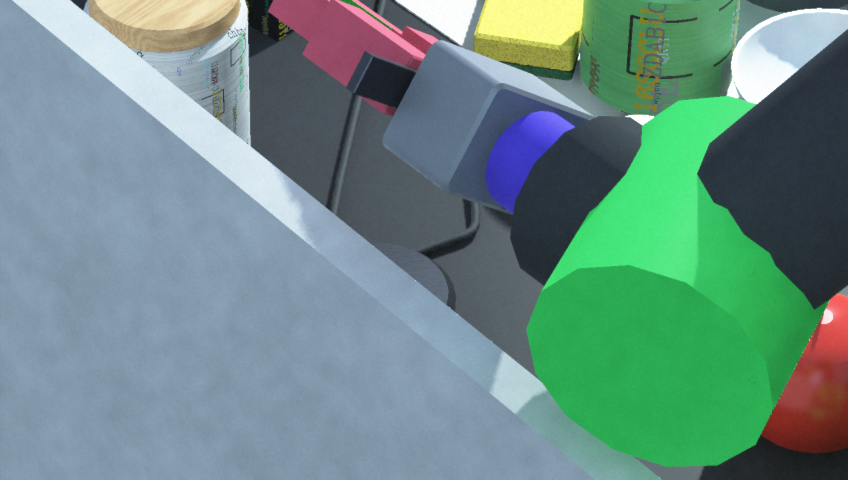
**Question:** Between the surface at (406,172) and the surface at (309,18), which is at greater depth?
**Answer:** The surface at (406,172).

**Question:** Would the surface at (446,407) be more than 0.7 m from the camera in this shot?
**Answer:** Yes.

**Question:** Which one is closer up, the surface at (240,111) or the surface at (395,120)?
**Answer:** The surface at (395,120).

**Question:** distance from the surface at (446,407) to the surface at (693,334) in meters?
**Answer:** 0.16 m.

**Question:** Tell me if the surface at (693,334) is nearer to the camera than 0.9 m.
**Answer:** No.

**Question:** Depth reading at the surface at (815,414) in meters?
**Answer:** 1.72 m.

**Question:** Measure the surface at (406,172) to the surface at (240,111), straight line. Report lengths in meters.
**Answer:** 0.11 m.

